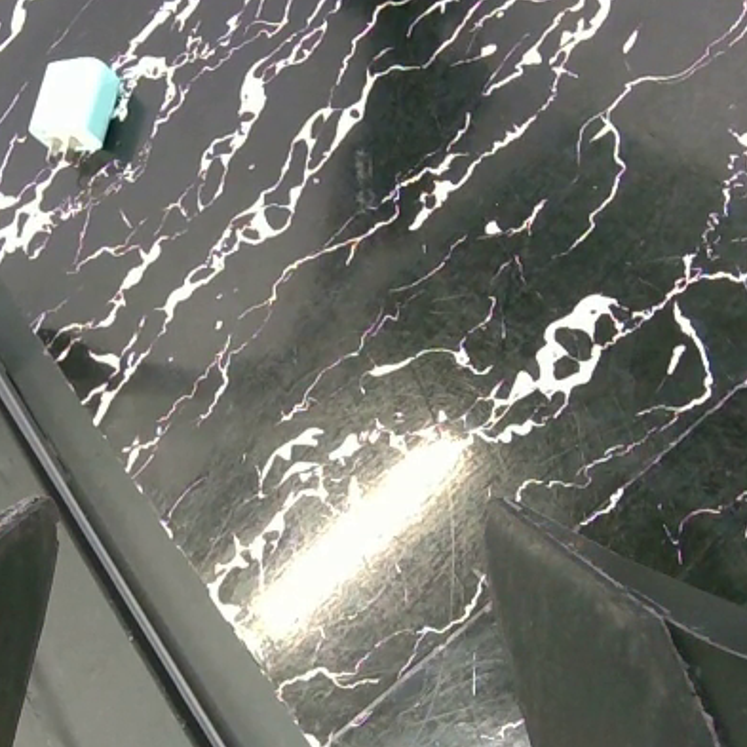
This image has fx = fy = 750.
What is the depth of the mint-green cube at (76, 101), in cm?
41.6
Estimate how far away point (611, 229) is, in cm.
29.0
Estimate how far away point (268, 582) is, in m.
0.316
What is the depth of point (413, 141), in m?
0.339
